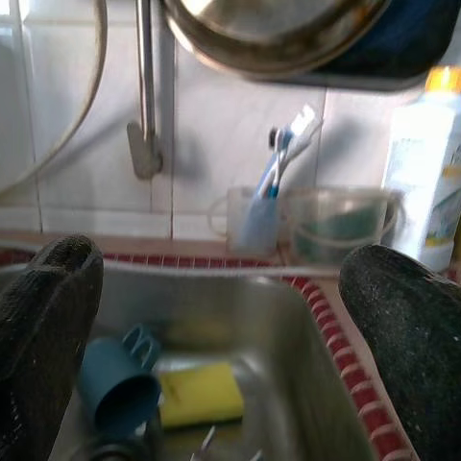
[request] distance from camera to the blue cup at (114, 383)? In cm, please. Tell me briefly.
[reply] The estimated depth of the blue cup at (114, 383) from the camera is 39.6 cm.
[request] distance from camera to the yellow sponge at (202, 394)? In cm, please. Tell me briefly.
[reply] The estimated depth of the yellow sponge at (202, 394) from the camera is 44.5 cm.
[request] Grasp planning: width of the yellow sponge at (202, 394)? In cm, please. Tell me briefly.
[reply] From the image, the width of the yellow sponge at (202, 394) is estimated at 9.0 cm.
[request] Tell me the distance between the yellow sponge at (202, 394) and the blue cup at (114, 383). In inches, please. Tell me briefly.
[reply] distance from the yellow sponge at (202, 394) to the blue cup at (114, 383) is roughly 4.3 in
